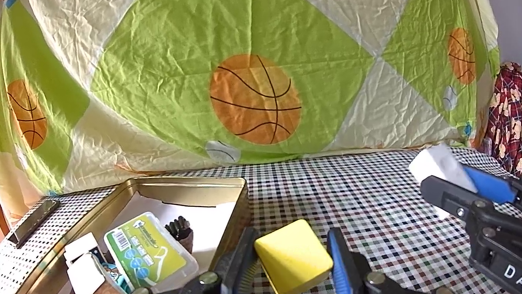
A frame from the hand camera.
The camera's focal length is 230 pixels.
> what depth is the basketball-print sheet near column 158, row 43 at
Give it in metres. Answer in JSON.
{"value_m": 0.282}
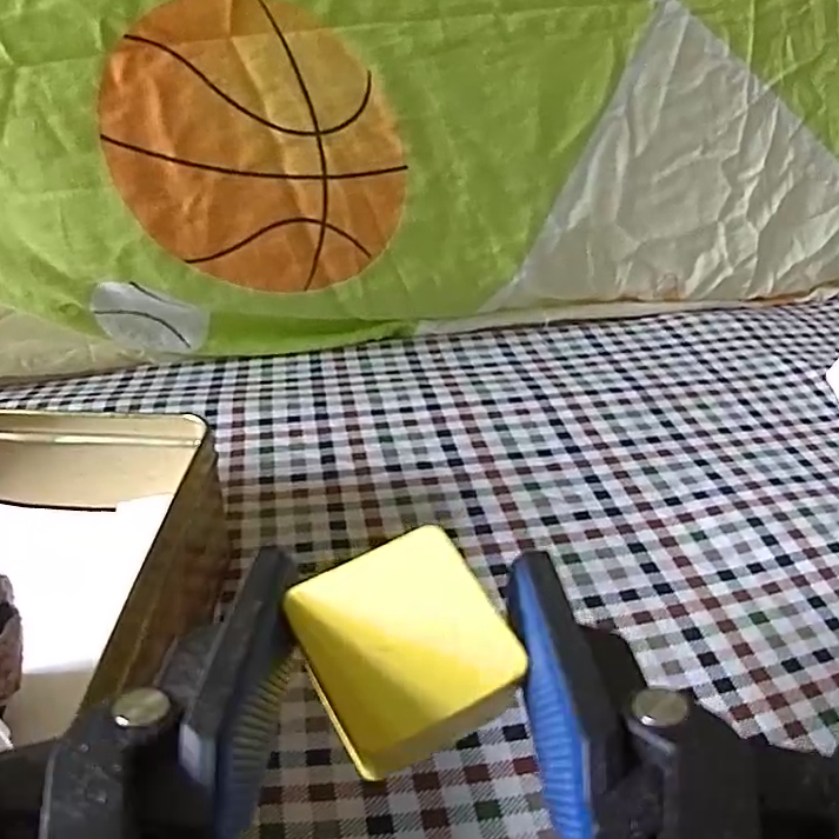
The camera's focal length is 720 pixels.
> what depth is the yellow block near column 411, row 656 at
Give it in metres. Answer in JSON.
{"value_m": 0.098}
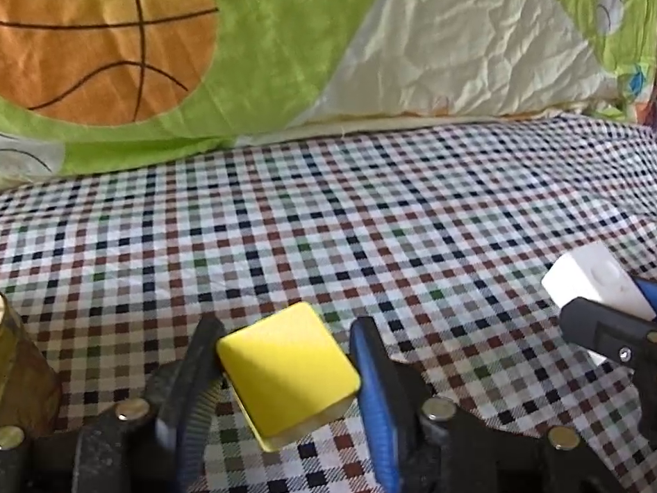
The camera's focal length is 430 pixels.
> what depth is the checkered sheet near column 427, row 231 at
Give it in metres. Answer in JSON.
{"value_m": 0.238}
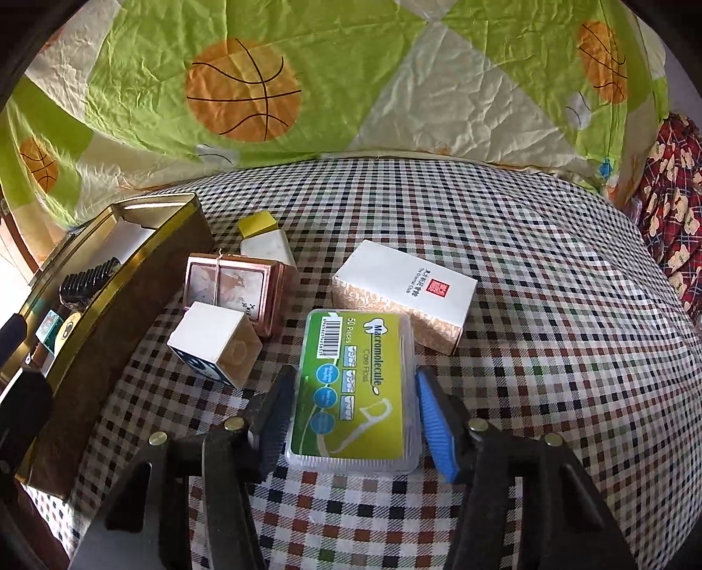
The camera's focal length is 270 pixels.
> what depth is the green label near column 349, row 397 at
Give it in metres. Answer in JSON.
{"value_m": 0.103}
